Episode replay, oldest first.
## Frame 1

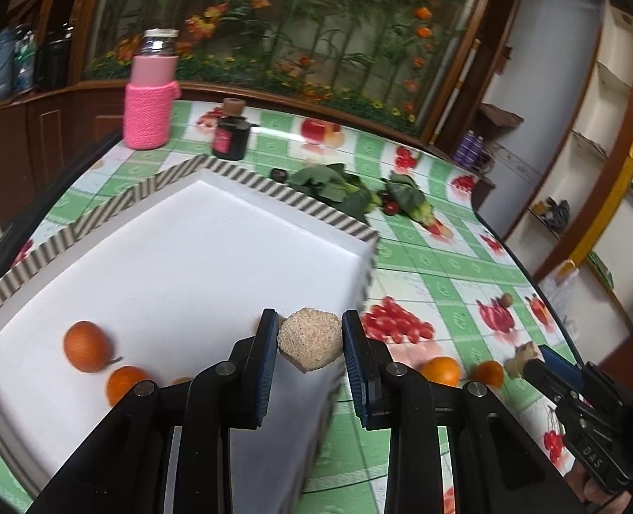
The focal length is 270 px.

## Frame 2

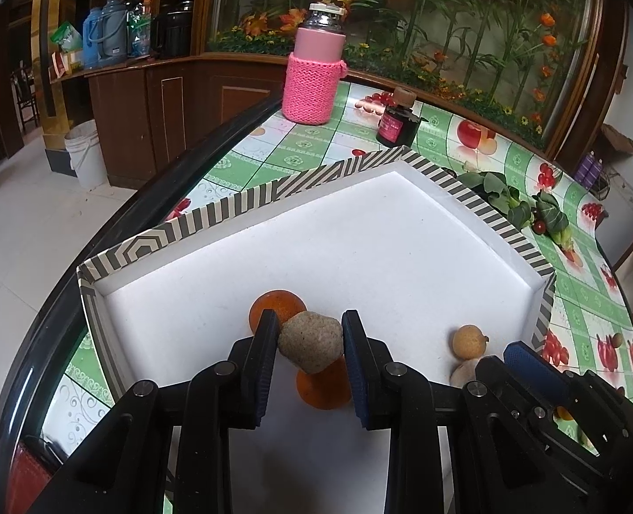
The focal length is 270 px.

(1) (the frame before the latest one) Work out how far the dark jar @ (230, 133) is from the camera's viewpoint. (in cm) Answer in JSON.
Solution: {"answer_cm": 35.5}
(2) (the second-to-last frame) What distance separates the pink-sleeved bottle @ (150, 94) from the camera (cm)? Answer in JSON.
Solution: {"answer_cm": 27.5}
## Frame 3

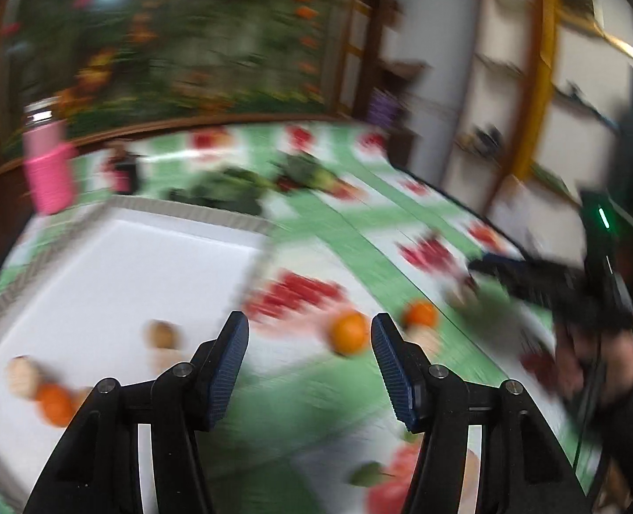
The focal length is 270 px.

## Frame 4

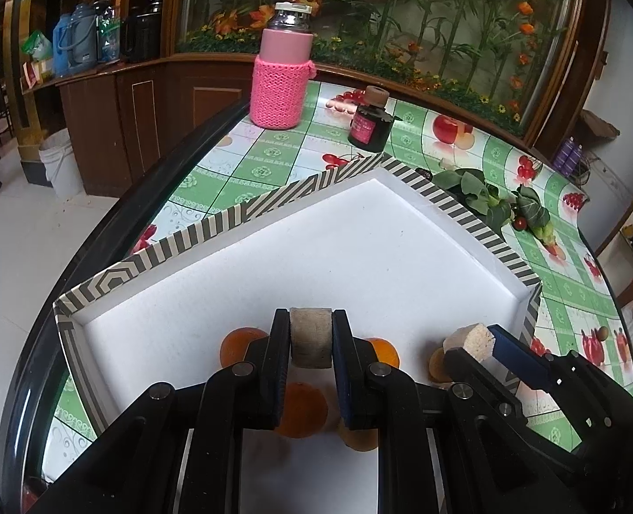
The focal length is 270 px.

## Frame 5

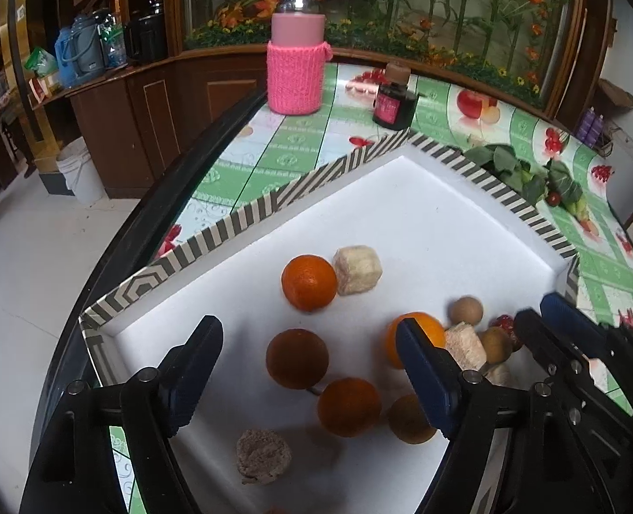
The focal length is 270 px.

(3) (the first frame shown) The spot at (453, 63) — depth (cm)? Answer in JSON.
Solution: {"answer_cm": 105.2}
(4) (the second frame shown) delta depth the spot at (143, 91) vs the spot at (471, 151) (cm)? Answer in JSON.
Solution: {"answer_cm": 43.1}
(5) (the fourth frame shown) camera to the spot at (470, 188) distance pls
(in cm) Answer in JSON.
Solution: {"answer_cm": 28.1}
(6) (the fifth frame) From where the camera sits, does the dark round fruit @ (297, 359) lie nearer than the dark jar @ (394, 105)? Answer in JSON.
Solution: {"answer": true}
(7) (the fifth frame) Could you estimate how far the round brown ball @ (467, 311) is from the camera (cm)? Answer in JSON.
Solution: {"answer_cm": 15.5}
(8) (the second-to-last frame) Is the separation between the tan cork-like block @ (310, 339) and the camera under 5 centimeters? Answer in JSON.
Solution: {"answer": false}
